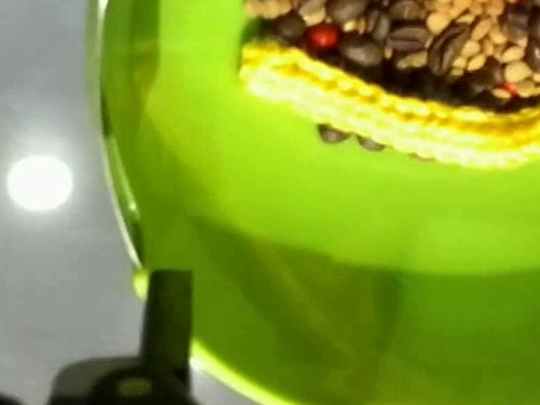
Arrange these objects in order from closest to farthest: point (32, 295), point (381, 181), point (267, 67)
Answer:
1. point (267, 67)
2. point (381, 181)
3. point (32, 295)

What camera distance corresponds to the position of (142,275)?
0.608ft

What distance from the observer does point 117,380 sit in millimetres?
120

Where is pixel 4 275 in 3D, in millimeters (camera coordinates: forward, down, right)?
(295, 23, -82)

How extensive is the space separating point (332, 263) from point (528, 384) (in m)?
0.055

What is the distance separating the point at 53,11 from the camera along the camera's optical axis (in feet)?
0.805

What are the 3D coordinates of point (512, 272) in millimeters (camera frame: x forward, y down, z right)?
(258, 19, 63)

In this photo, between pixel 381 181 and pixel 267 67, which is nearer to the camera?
pixel 267 67

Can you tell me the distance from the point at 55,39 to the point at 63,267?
0.258 feet

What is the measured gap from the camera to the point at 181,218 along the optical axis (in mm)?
215

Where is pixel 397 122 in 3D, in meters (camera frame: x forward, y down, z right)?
(0.243, -0.020, 0.031)

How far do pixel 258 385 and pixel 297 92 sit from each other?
2.87 inches

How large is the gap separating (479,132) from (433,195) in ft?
0.076

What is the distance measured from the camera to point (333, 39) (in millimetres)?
245

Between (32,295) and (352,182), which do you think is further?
(32,295)

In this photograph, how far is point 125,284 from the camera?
0.306 meters

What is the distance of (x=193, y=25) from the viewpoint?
0.741 ft

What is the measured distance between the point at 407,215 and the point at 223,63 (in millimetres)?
65

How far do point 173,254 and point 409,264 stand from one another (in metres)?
0.076

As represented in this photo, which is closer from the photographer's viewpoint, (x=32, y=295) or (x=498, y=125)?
(x=498, y=125)

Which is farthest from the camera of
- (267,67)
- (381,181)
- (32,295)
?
(32,295)

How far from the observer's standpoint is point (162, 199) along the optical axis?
207 mm

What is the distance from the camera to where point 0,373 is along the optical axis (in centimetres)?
32.1
